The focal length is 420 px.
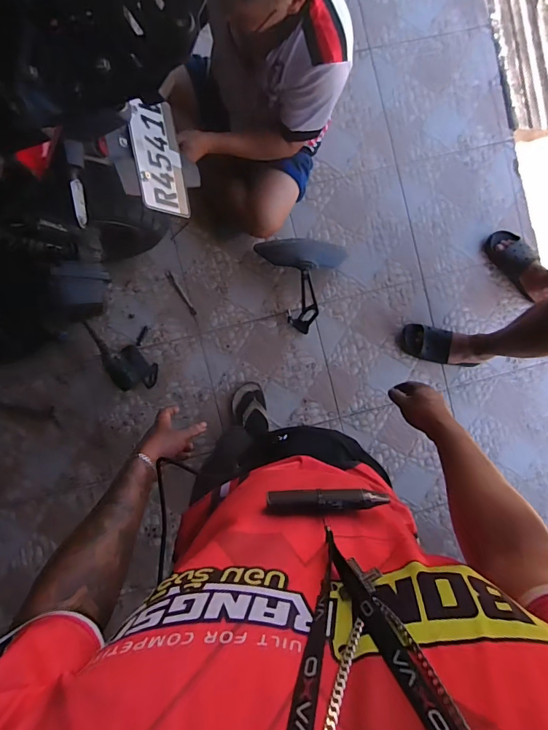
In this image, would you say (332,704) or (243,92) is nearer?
(332,704)

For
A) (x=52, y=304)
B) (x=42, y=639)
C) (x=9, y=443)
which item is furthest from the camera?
(x=9, y=443)

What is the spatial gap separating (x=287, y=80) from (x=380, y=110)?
24.65 inches

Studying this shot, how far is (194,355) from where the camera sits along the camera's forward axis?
1.41 meters

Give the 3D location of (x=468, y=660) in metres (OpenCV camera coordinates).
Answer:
(0.109, 0.166, 0.235)

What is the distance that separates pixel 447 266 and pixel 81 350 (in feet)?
4.25

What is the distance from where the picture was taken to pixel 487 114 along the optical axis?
60.08 inches

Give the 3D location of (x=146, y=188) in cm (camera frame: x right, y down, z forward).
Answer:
(-23.6, -32.5, 77.2)

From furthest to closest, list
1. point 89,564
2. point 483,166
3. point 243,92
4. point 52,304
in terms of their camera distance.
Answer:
point 483,166
point 52,304
point 243,92
point 89,564

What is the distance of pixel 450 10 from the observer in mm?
1487

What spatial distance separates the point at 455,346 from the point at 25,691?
1431mm

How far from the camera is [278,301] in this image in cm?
145.3

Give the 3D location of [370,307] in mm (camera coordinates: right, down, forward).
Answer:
(342, -202, 1483)

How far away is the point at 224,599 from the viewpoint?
0.28 meters

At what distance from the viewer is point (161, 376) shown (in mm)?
1406

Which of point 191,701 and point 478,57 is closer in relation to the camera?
point 191,701

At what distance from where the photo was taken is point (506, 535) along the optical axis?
1.470ft

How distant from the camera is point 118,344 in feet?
4.60

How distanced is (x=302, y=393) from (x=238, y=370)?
0.24 metres

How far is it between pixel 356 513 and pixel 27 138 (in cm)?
54.0

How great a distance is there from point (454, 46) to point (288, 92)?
93.5 centimetres

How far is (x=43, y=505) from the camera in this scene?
1360 mm

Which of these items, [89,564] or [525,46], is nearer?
[89,564]
